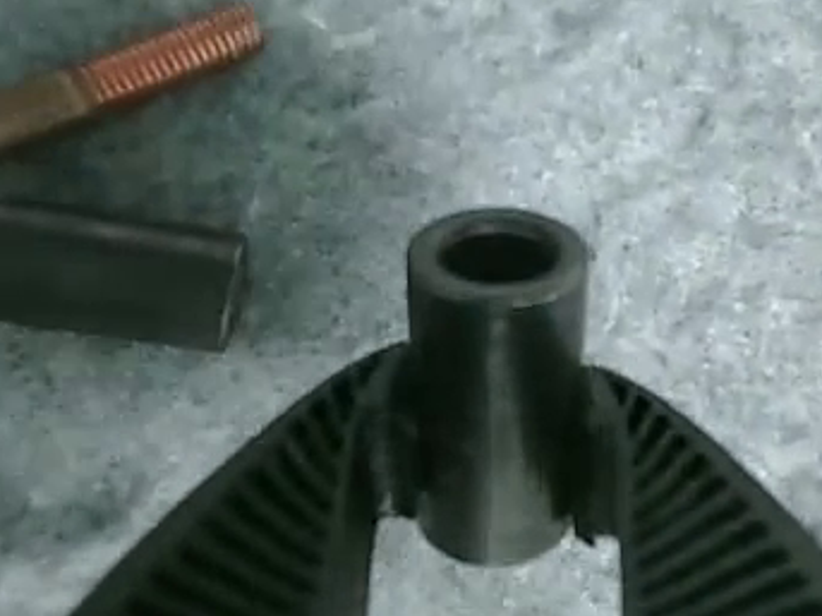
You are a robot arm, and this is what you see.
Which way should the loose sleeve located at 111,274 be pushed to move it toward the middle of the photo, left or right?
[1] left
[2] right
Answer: [2] right
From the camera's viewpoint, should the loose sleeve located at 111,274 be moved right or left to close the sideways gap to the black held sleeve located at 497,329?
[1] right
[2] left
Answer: [1] right
